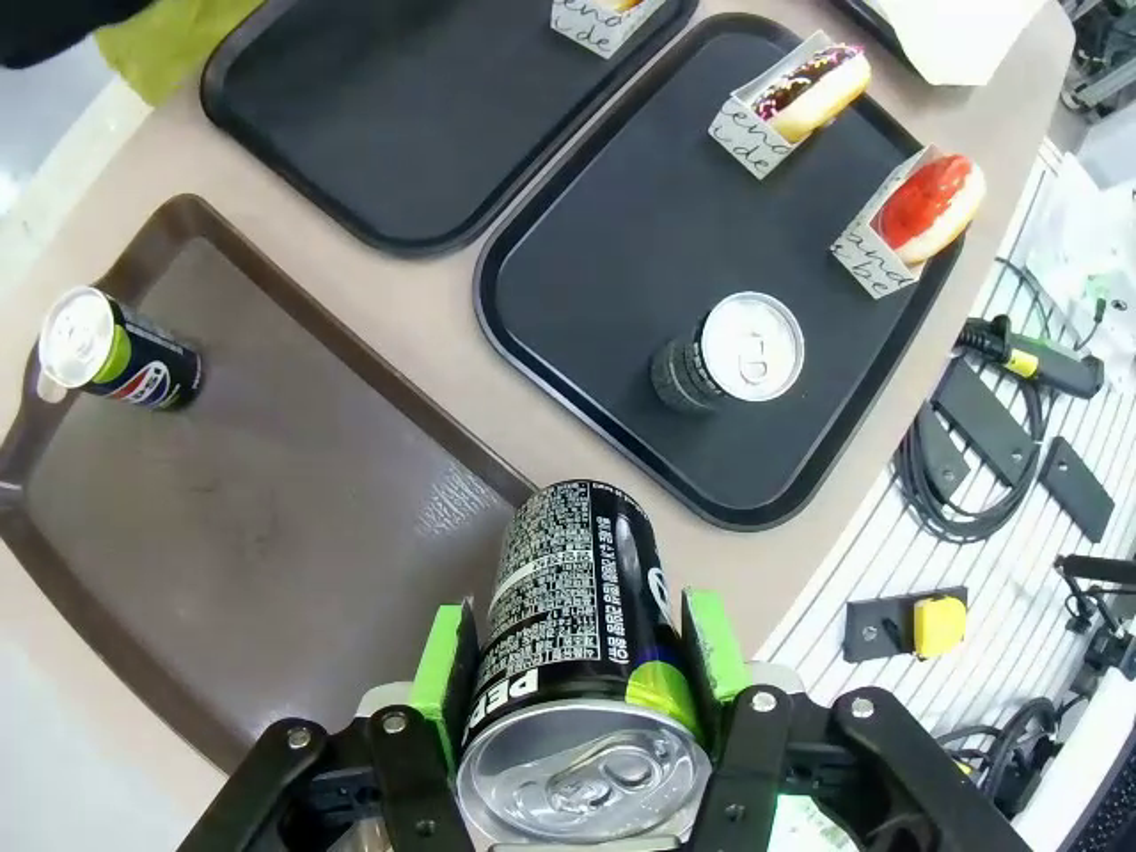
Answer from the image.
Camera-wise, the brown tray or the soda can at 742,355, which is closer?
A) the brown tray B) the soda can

B

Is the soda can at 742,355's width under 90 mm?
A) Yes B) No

A

